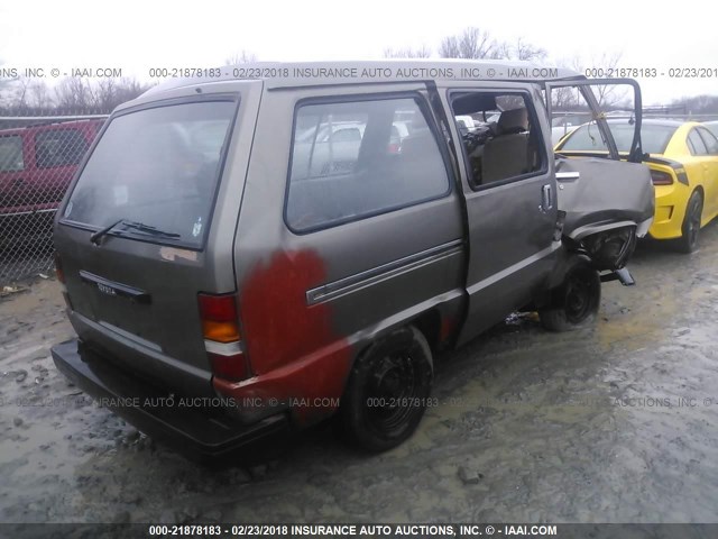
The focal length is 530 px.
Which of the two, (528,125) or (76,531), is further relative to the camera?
(528,125)

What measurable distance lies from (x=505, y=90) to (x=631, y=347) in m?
2.16

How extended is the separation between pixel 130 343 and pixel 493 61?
2702 mm

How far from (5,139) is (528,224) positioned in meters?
6.69

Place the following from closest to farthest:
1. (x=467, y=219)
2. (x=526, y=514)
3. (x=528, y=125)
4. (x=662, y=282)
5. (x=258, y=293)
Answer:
(x=258, y=293) < (x=526, y=514) < (x=467, y=219) < (x=528, y=125) < (x=662, y=282)

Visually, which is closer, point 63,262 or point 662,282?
point 63,262

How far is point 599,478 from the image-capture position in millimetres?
2592

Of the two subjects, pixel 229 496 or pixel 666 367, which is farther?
pixel 666 367

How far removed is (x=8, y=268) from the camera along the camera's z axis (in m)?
6.35

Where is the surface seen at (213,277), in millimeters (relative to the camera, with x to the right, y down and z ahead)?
(-537, 31, 1960)

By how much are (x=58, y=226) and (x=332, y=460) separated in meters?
1.89

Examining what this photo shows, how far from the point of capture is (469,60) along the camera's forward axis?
329 centimetres

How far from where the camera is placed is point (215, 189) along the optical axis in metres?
2.05

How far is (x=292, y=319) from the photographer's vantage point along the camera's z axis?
84.3 inches

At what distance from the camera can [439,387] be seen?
351 cm

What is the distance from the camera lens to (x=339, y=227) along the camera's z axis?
90.8 inches

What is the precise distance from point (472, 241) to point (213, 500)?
6.12ft

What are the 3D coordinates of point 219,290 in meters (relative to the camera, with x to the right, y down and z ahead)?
(-0.52, 0.08, 1.97)

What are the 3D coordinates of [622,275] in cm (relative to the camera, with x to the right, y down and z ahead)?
(208, 5, 420)

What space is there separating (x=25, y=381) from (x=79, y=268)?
5.29 feet

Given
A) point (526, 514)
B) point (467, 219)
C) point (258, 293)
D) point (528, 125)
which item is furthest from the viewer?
point (528, 125)

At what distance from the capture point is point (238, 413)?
2.13 meters

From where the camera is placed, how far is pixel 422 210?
266 cm
